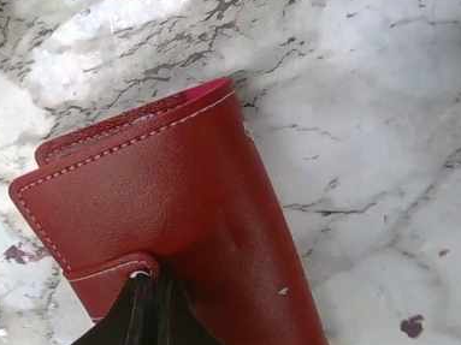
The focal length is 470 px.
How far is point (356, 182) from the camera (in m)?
0.130
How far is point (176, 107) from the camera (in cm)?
11.6
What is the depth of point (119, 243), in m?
0.132
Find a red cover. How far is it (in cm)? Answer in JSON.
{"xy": [159, 185], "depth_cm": 12.2}
